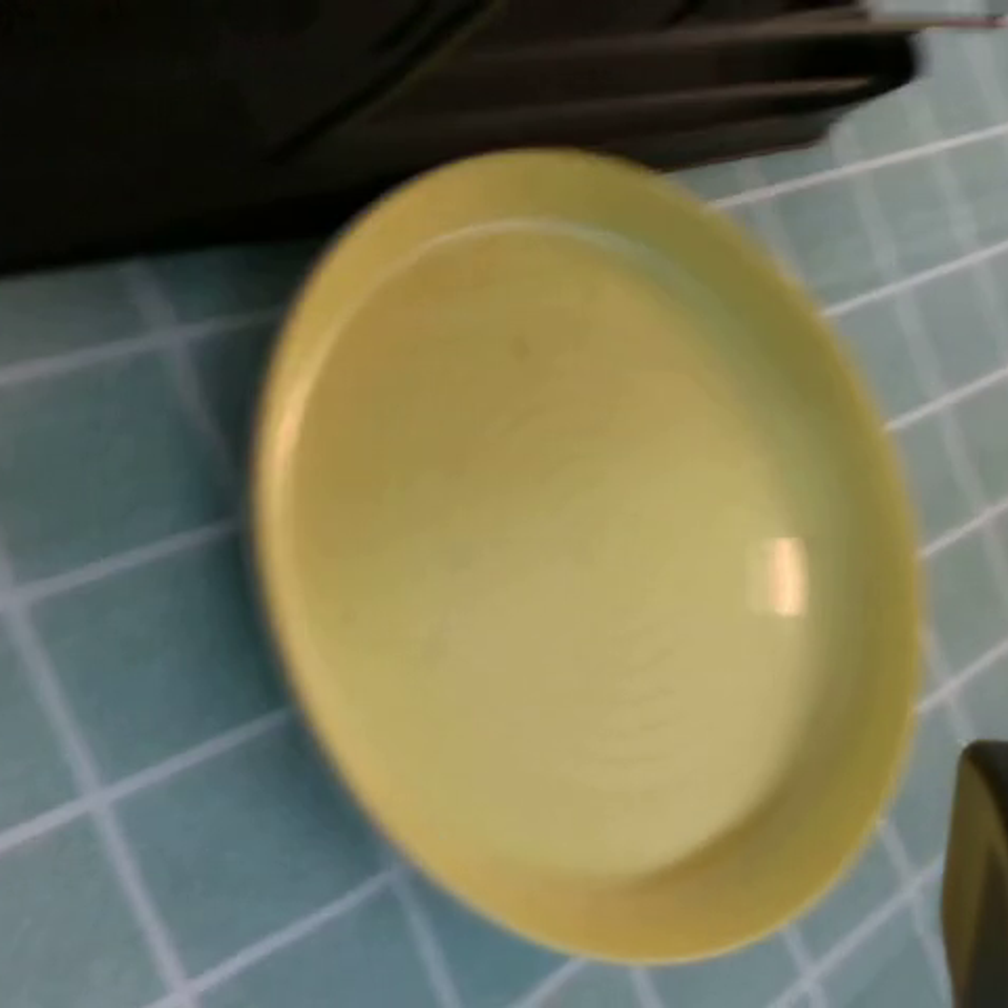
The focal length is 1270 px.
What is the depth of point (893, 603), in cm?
36.9
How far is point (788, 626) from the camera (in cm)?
36.6
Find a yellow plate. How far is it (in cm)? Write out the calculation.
Position in the image: (576, 547)
Edge pixels: (397, 192), (781, 922)
Size in the image = sqrt((781 - 397)**2 + (922 - 192)**2) = 825 px
Physical size ~ 20.1 cm
Distance from the camera = focal length * physical size / size in the image = 1270 * 20.1 / 825 = 30.9 cm
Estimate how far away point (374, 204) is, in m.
0.29
